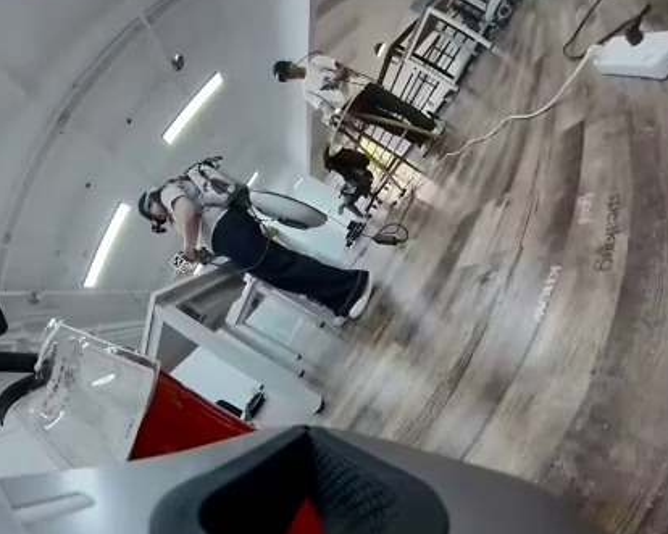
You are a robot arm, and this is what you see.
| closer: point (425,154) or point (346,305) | Point (346,305). |
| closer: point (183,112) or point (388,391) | Point (388,391). |
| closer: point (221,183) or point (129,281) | Point (221,183). |
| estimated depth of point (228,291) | 1.21 m. |
